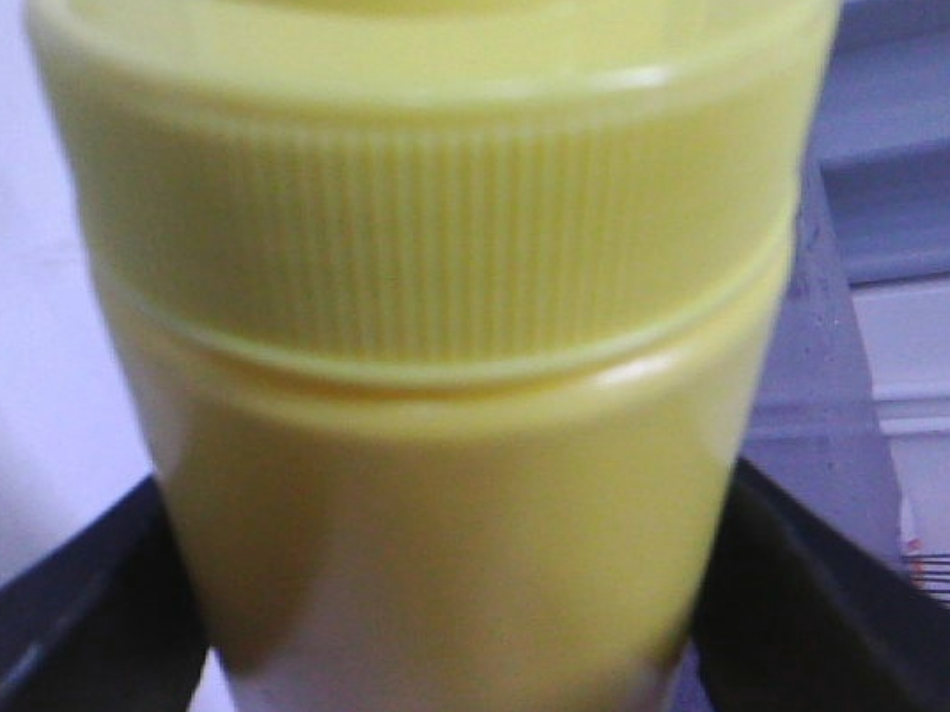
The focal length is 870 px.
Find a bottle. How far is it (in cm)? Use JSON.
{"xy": [433, 140], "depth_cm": 4.9}
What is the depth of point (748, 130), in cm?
6.0
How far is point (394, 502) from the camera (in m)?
0.064
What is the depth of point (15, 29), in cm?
26.3
